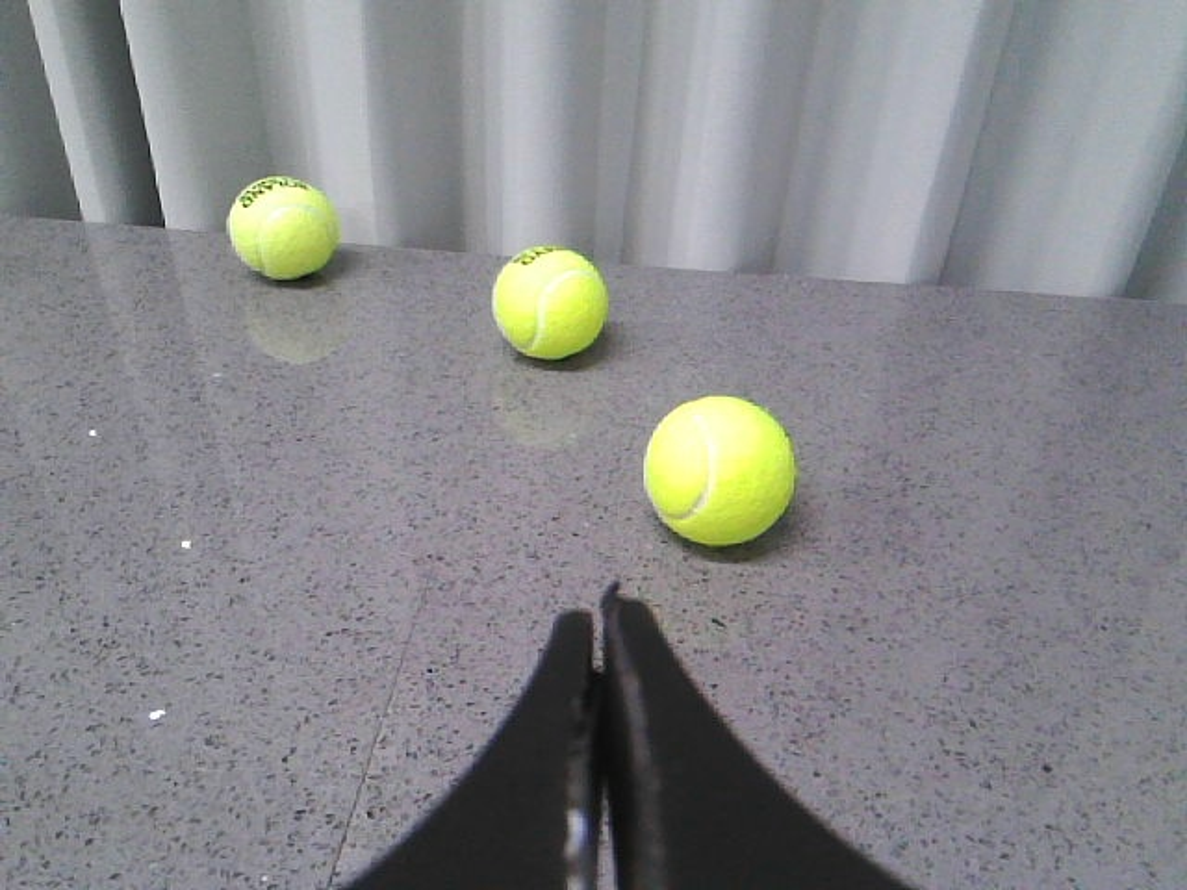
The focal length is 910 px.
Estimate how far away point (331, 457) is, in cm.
45.7
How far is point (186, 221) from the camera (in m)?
0.69
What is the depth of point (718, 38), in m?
0.59
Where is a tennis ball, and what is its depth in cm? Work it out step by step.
Location: (718, 464)
Edges: (644, 470), (794, 470)
Span in the image = 794 - 644 = 150 px
Physical span ≈ 6.5 cm
Depth = focal length · physical span / span in the image = 910 · 6.5 / 150 = 39.4 cm
